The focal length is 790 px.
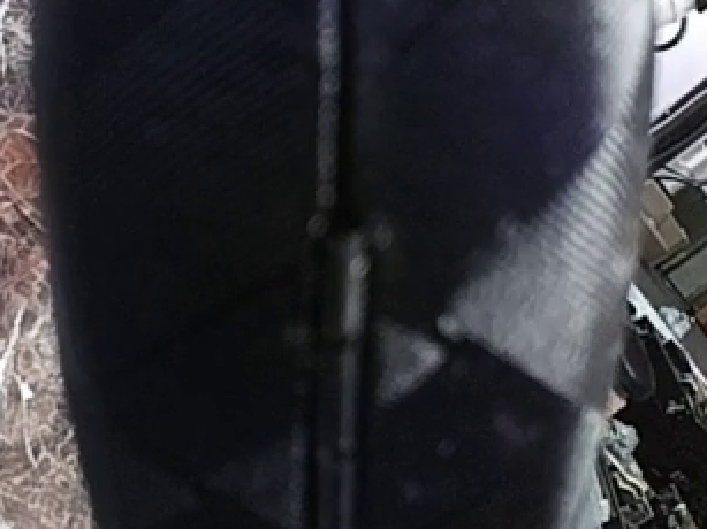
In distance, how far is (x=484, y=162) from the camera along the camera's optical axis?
0.143 feet

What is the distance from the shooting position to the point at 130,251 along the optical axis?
4.6 cm

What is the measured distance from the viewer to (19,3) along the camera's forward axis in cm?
51.4

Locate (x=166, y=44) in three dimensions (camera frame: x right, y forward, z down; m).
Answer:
(-0.010, 0.041, -0.012)

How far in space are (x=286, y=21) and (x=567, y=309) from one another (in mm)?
24

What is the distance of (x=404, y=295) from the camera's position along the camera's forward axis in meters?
0.045

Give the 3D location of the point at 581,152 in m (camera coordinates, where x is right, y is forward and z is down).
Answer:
(0.013, 0.045, -0.006)

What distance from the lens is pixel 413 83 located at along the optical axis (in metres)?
0.042

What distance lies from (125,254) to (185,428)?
1.2 cm

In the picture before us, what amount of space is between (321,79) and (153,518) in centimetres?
3.1

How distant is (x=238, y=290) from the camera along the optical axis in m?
0.045

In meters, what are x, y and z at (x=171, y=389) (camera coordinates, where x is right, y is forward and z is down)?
(-0.011, 0.047, 0.008)

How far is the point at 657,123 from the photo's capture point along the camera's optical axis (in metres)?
0.719

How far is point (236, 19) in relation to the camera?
0.133ft

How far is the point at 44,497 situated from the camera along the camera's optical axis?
301 mm

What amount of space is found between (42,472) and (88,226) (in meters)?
0.301

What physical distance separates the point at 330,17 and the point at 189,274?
0.017 meters
